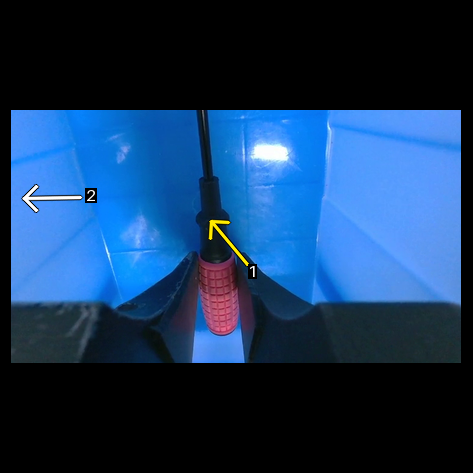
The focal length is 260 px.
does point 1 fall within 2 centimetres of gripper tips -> No
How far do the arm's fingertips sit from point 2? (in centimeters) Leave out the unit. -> 9.3
